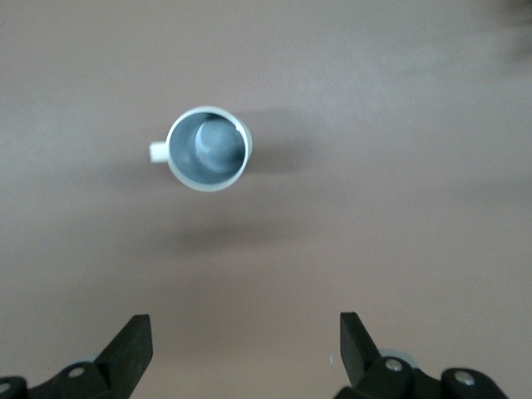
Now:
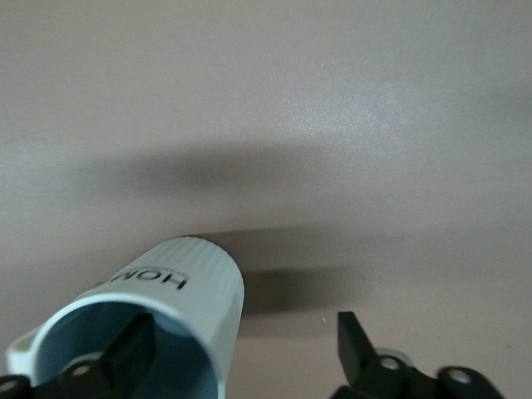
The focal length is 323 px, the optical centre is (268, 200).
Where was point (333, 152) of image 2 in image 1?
[303, 63]
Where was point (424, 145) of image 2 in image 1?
[350, 59]
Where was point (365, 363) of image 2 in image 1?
on the gripper
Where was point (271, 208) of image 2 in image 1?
[271, 93]
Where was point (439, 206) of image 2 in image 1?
[358, 93]
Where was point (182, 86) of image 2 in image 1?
[225, 26]
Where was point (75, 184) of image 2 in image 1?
[165, 80]
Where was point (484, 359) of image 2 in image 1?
[383, 180]
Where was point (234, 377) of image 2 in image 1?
[249, 193]
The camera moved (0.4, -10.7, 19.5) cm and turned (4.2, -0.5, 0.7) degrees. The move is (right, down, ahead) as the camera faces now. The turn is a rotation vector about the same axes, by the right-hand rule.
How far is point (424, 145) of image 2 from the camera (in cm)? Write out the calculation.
In image 1: (350, 59)
Lens distortion: small
With the camera's turn undone = (350, 59) rotated by (-4.2, 0.5, -0.7) degrees = (349, 85)
Parallax in x = 349 - 424 = -75 px
Pixels from centre = 349 - 268 = 81 px
Depth = (focal length * move right - pixels from centre * move ahead) / parallax = (323 * 0.4 - 81 * 19.5) / (-75) = (129.2 - 1579.5) / (-75) = -1450.3 / (-75) = 19.3 cm
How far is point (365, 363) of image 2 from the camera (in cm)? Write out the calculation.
In image 1: it moves with the camera, so can't triangulate
Depth ~ 11.0 cm
